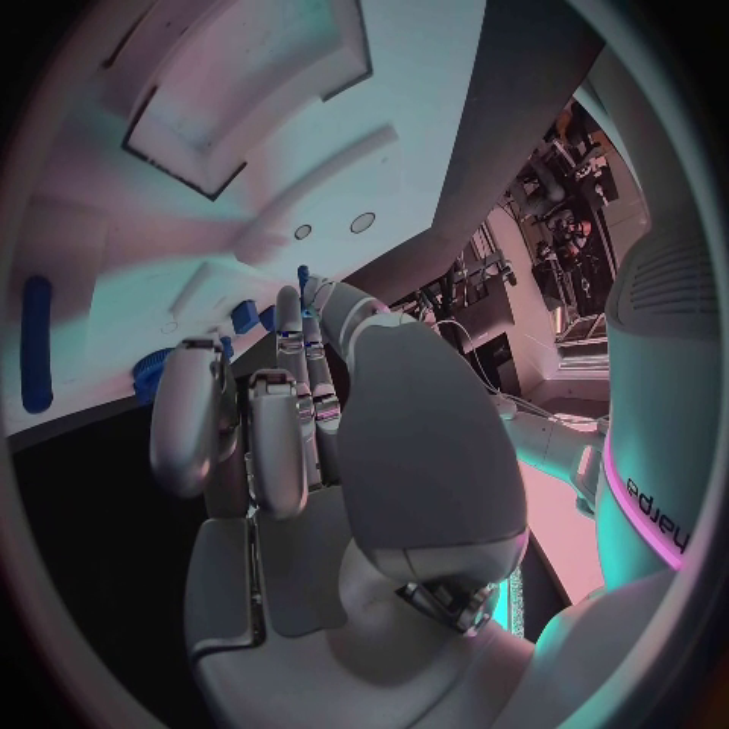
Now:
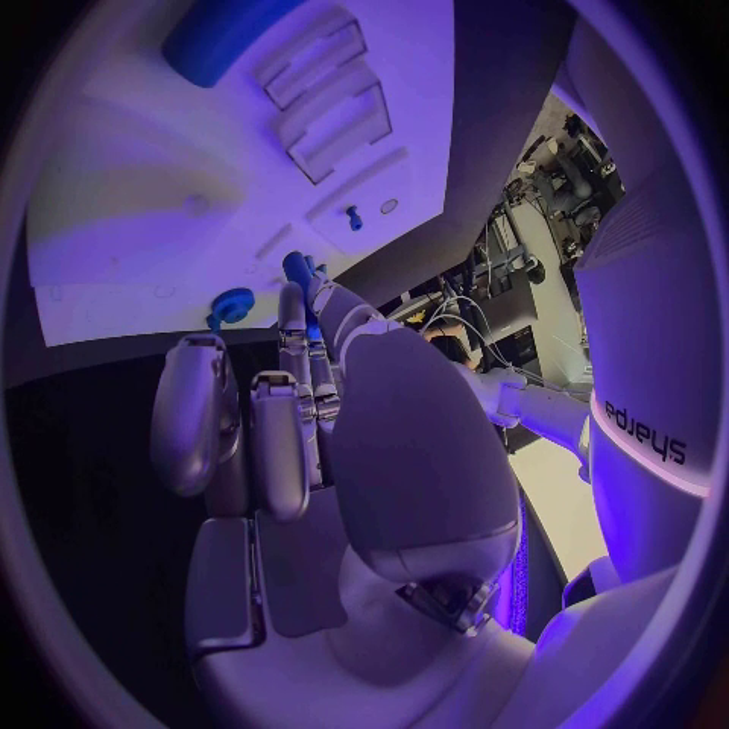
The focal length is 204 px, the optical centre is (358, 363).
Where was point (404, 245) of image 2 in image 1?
[381, 266]
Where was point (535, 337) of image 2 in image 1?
[509, 339]
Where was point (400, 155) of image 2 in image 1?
[383, 140]
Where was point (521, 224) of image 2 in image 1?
[496, 229]
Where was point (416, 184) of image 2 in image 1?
[404, 189]
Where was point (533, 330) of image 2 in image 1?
[508, 333]
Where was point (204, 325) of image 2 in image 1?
[135, 387]
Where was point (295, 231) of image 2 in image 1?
[220, 270]
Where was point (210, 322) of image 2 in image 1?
[139, 387]
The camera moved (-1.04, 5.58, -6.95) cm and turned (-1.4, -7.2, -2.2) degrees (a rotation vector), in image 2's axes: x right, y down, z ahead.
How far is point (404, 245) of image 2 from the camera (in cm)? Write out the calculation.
Match in image 1: (381, 266)
Lens distortion: too large to triangulate
Estimated depth ≈ 36.0 cm
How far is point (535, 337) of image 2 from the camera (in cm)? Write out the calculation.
Match in image 1: (509, 339)
Lens distortion: too large to triangulate
Estimated depth ≈ 222.9 cm
